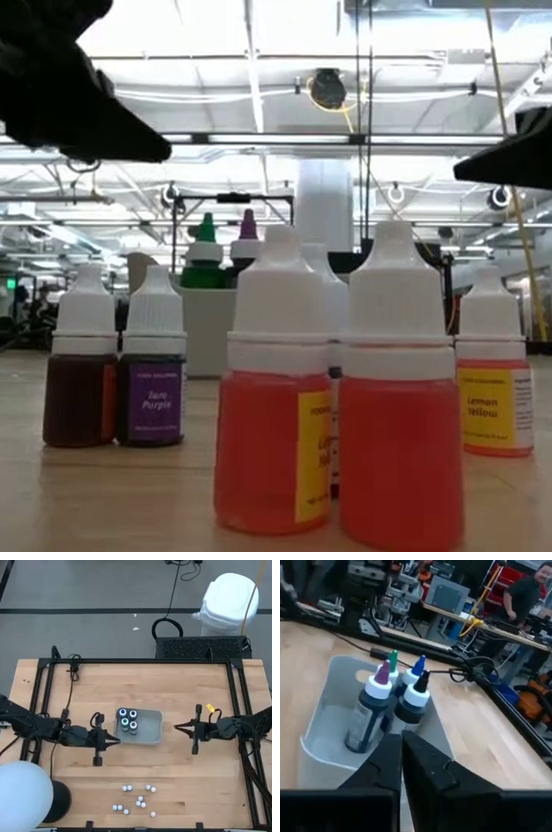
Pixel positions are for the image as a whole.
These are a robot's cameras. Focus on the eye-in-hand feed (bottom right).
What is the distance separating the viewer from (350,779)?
0.062 metres

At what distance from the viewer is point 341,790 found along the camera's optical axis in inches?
1.38

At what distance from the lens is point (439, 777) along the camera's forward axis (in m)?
0.067

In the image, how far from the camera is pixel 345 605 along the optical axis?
590 millimetres

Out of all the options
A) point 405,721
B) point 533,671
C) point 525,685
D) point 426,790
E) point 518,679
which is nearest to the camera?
point 426,790

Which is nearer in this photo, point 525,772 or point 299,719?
point 299,719

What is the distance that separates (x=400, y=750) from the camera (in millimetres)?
84

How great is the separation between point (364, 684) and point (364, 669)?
2.1 centimetres

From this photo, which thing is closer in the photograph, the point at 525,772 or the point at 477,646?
the point at 525,772

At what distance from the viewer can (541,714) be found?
270.5 cm

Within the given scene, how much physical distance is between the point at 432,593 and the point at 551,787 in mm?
1983

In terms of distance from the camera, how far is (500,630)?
2.427 metres

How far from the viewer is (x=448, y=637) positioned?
3554 mm

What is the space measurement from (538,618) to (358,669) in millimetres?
3818

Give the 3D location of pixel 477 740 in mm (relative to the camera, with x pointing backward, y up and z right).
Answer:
(-442, -77, 103)

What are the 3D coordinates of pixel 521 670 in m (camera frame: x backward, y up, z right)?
(-3.773, 0.361, 1.488)

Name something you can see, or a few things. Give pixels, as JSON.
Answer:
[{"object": "person", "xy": [527, 598]}]

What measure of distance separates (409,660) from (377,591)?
12.42 inches
